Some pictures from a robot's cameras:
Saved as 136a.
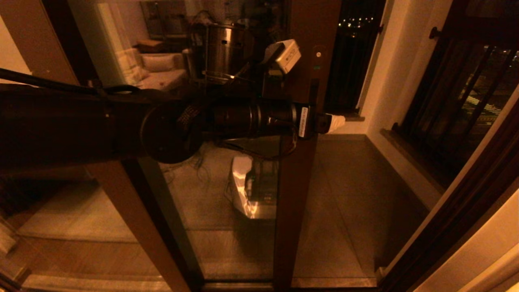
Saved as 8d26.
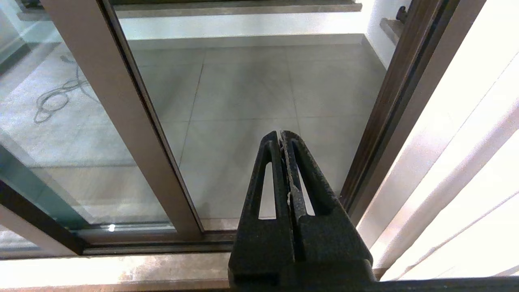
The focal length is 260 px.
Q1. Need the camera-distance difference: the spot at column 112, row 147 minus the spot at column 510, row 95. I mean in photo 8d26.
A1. 34.4 cm.

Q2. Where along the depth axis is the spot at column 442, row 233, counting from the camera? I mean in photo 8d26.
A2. 40.6 cm.

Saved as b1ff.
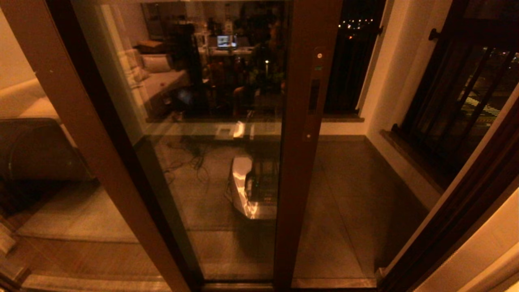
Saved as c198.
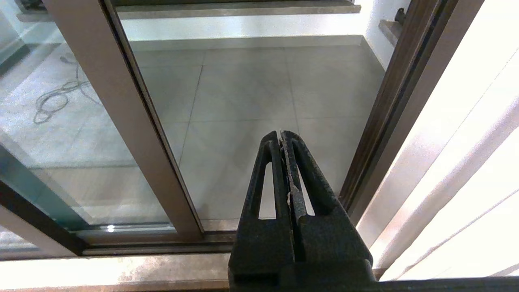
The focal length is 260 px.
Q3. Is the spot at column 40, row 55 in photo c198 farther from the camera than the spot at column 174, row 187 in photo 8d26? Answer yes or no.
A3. No.

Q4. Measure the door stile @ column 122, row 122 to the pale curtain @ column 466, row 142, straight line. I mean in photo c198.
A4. 59.7 cm.

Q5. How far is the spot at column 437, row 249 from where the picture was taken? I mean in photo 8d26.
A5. 43.0 cm.

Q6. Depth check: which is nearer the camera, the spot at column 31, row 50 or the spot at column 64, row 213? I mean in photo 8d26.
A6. The spot at column 31, row 50.

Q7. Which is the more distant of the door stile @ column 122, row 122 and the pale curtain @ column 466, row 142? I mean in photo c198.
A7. The door stile.

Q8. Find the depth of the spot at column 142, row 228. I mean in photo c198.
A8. 95.6 cm.

